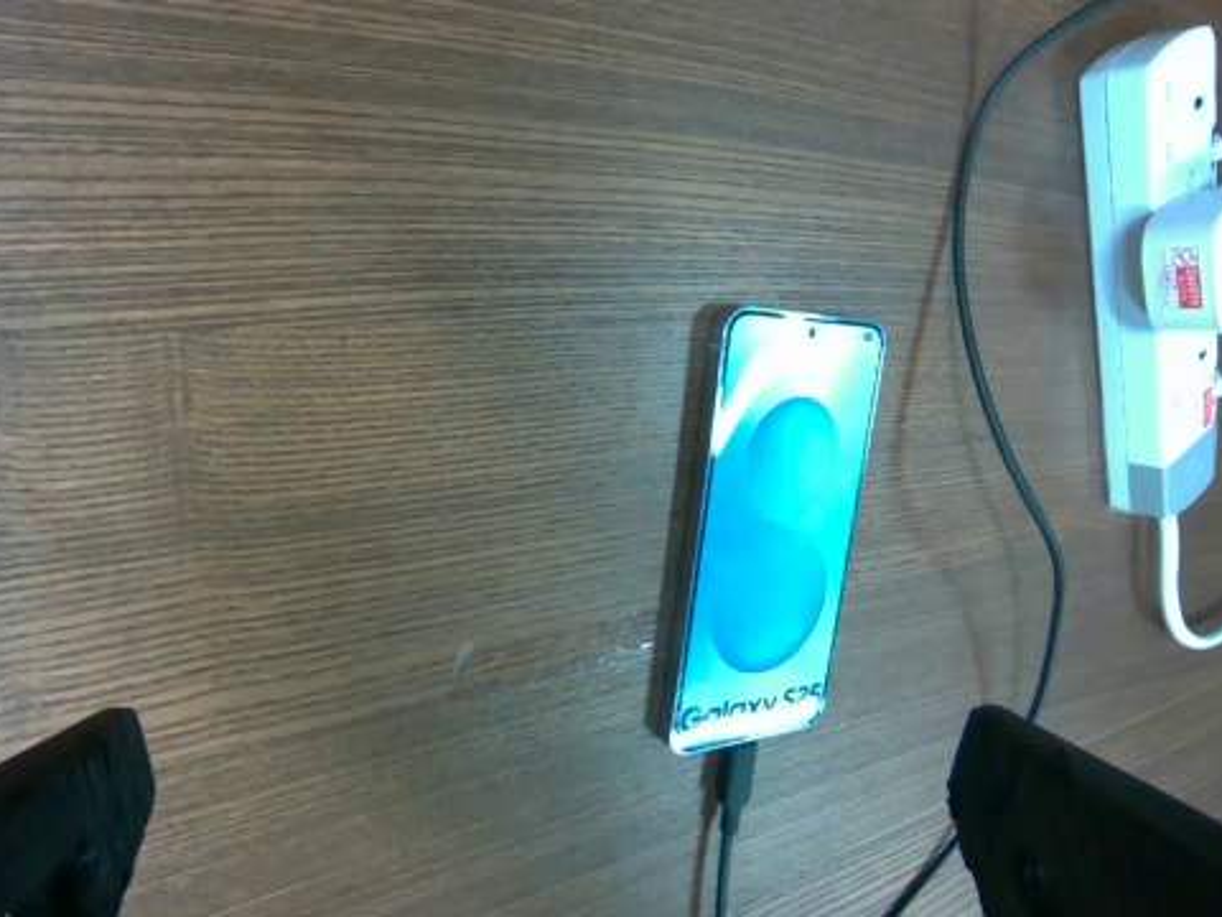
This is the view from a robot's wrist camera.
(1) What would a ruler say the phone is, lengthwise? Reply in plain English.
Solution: Around 14.5 centimeters, longest side.
